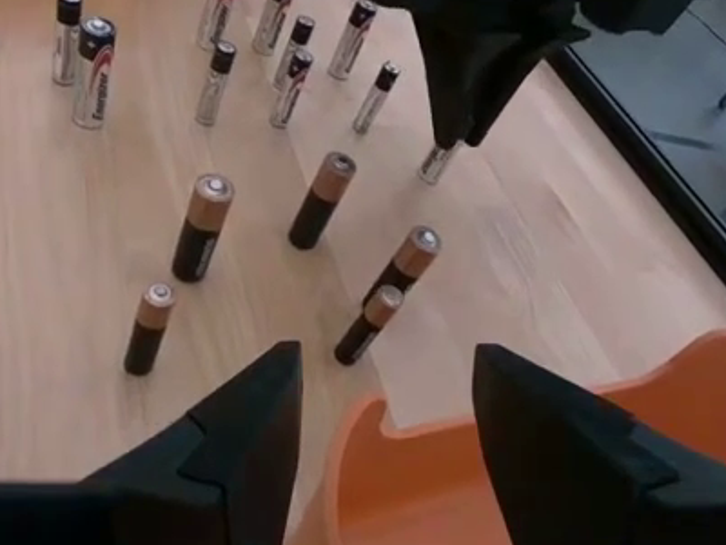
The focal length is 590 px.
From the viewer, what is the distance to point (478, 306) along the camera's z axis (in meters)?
0.281

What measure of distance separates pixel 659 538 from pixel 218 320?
0.591 ft

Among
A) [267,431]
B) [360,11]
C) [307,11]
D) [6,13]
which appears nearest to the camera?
[267,431]

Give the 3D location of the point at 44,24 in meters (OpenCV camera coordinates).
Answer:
(-0.158, -0.123, 0.278)

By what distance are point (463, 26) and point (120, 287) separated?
0.587 ft

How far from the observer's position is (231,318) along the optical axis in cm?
22.0

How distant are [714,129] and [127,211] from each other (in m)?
3.222

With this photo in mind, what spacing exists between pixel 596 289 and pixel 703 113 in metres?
3.094

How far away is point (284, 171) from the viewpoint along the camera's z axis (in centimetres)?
28.4

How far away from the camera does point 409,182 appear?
12.62 inches

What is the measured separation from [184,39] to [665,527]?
0.331 meters

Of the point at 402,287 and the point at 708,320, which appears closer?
the point at 402,287

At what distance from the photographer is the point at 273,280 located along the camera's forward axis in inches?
9.42

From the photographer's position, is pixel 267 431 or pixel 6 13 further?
pixel 6 13

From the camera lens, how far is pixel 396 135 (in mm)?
344

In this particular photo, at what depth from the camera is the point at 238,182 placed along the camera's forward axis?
26.6 centimetres

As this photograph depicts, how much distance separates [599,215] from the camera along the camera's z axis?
0.383 meters

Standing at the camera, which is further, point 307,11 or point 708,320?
point 307,11

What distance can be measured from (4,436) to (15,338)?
3.3 cm

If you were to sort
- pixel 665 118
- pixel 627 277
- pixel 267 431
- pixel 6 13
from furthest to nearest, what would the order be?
pixel 665 118 > pixel 627 277 > pixel 6 13 > pixel 267 431

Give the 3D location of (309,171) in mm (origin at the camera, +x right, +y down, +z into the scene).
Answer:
(-27, -50, 292)

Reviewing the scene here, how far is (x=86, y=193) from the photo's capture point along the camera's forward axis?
0.227 m

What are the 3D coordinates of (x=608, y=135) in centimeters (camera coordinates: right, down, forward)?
(19.2, -10.8, 46.4)
